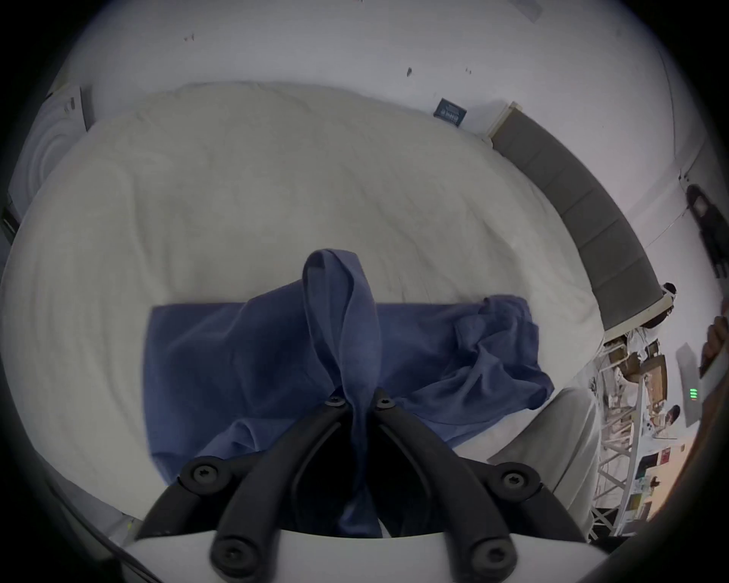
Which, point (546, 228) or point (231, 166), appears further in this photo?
point (546, 228)

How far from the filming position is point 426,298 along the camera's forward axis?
238 mm

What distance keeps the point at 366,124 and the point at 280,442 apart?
576mm

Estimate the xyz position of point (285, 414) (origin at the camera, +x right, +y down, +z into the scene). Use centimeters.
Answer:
(-5.8, 8.9, 13.5)

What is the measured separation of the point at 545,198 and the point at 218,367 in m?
1.113

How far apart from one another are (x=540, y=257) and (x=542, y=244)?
0.086 m

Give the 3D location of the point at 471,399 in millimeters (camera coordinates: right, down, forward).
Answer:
(96, 97, 165)

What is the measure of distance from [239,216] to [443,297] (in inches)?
9.85

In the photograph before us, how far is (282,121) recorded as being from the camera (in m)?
0.315

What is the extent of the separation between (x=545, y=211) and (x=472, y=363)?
814mm

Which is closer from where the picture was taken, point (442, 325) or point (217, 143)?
point (442, 325)

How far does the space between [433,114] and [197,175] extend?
1.149m

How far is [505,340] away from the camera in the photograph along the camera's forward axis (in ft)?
0.688

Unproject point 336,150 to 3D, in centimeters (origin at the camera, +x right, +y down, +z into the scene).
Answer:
(-4.8, -24.0, 31.3)

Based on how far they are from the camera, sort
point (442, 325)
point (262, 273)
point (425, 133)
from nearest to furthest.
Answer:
point (262, 273)
point (442, 325)
point (425, 133)

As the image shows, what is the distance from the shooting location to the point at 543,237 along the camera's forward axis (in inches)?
19.33

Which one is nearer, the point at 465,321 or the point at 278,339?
the point at 278,339

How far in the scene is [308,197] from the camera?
0.242 m

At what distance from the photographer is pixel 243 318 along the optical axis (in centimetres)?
14.7

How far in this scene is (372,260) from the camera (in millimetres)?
233

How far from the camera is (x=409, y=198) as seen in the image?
312mm

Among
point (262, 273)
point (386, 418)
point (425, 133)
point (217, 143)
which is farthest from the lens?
point (425, 133)

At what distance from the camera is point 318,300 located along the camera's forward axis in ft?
0.423
